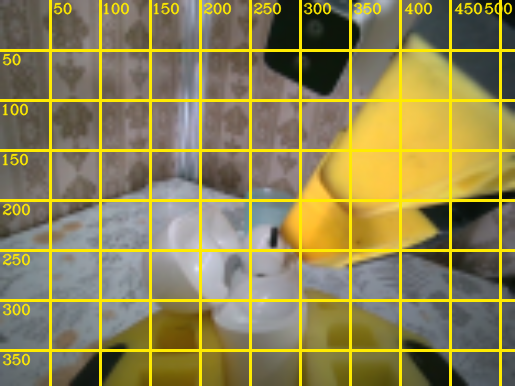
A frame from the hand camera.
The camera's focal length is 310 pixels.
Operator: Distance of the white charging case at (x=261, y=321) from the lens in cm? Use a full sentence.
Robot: Relative to the camera, the white charging case at (x=261, y=321) sits at a depth of 6.3 centimeters.
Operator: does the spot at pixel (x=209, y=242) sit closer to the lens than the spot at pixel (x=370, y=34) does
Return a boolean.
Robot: True
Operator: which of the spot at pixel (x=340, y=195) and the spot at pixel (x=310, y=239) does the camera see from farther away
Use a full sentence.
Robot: When the spot at pixel (x=340, y=195) and the spot at pixel (x=310, y=239) are compared by camera distance, the farther is the spot at pixel (x=310, y=239).
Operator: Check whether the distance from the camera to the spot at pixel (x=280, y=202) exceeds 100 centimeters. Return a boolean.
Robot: False
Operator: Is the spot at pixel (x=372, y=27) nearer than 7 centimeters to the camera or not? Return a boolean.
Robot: False
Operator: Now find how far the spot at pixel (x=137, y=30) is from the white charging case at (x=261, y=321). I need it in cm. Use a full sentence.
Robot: The actual distance between the white charging case at (x=261, y=321) and the spot at pixel (x=137, y=30) is close to 64.6 centimeters.
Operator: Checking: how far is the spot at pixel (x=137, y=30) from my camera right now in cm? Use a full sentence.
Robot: Measured from the camera, the spot at pixel (x=137, y=30) is 57.2 centimeters away.
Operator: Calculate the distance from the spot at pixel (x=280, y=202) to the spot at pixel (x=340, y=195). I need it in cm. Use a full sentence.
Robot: The 3D distance between the spot at pixel (x=280, y=202) and the spot at pixel (x=340, y=195) comes to 41.6 centimeters.
